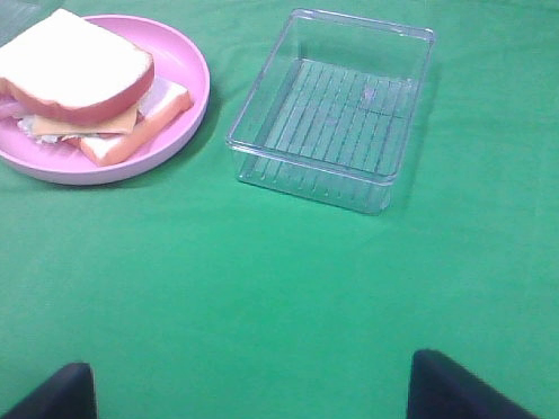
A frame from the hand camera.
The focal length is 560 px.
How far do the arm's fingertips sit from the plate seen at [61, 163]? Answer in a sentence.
Distance from the claw tips to the plate seen at [61, 163] is estimated at 402 mm.
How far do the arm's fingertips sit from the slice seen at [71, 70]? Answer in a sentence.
Distance from the claw tips to the slice seen at [71, 70] is estimated at 427 mm.
